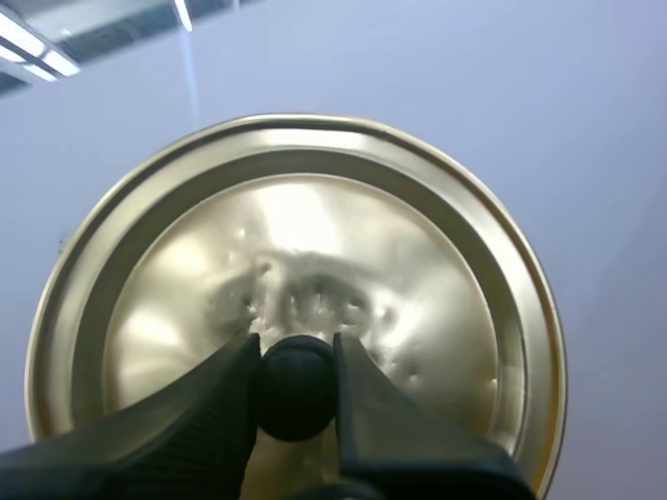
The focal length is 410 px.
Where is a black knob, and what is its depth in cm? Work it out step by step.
Location: (296, 380)
Opposite edges: (294, 336), (294, 441)
Apparent size = 441 - 336 = 105 px
True size ≈ 2.9 cm
Distance = focal length × true size / apparent size = 410 × 2.9 / 105 = 11.3 cm
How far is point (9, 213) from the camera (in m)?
0.450
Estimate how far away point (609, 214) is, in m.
0.488
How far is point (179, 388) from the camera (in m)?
0.087
